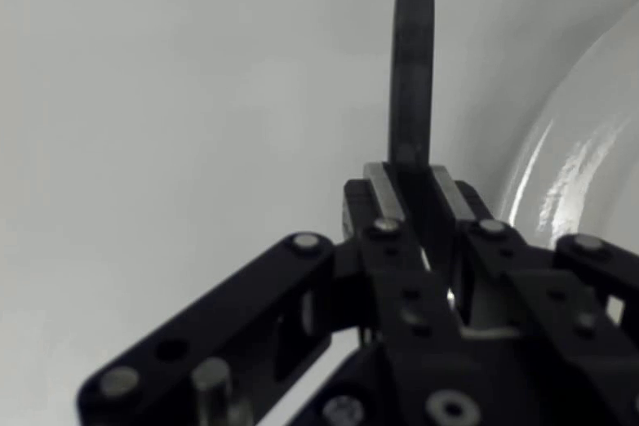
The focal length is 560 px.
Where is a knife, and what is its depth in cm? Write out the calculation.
Position in the image: (413, 68)
Endpoints: (390, 73), (432, 75)
Size in the image = √((432 − 390)² + (75 − 73)²) = 42 px
Real size ≈ 1.2 cm
Distance from the camera = focal length × real size ÷ size in the image = 560 × 1.2 ÷ 42 = 16.0 cm
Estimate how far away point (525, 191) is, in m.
0.20
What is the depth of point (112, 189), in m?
0.23
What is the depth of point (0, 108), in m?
0.23
